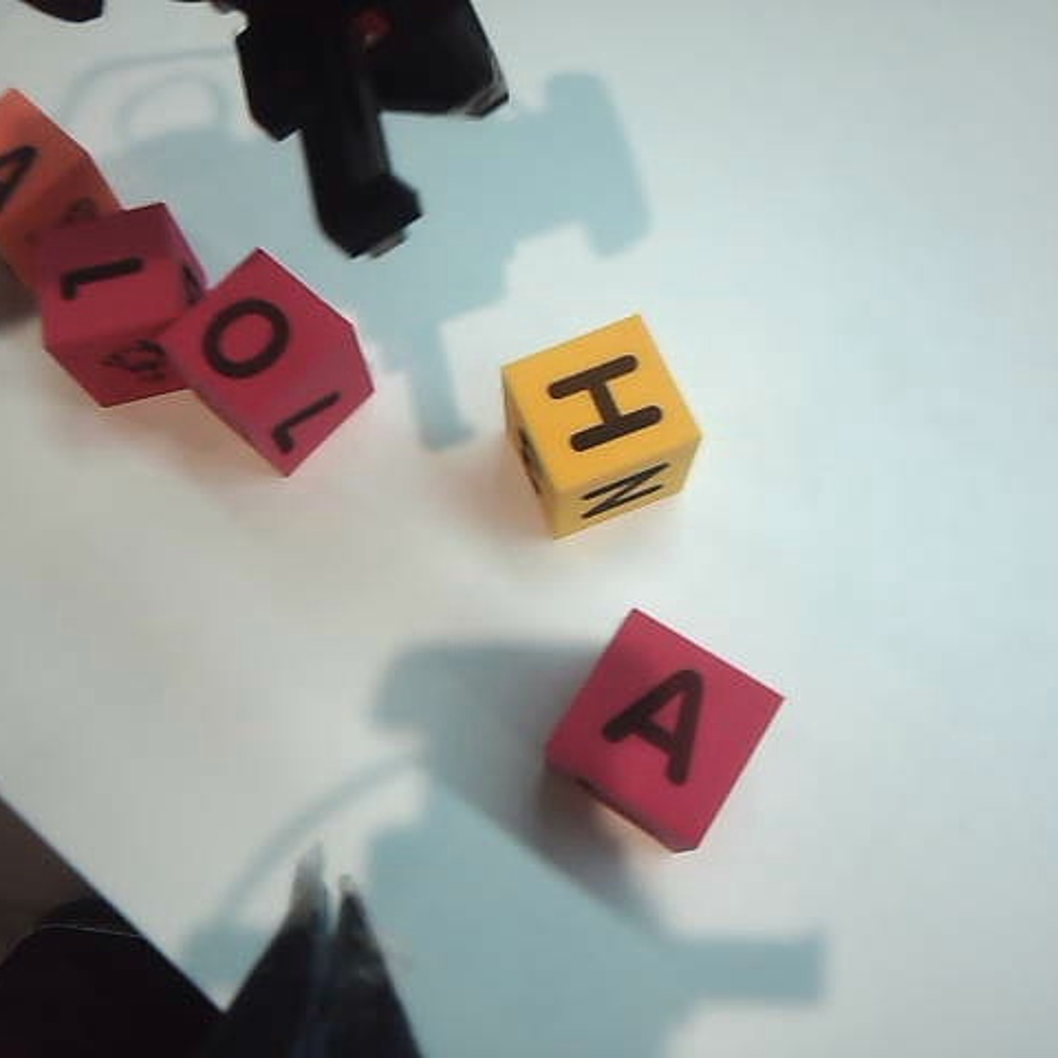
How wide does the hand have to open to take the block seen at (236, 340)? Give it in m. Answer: I'd estimate 0.065 metres.
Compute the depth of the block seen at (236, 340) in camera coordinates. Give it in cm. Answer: Somewhere near 35.0 centimetres.
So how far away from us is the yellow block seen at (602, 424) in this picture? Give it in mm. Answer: Somewhere near 325 millimetres.
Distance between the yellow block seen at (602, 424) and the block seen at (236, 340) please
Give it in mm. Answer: They're about 130 millimetres apart.
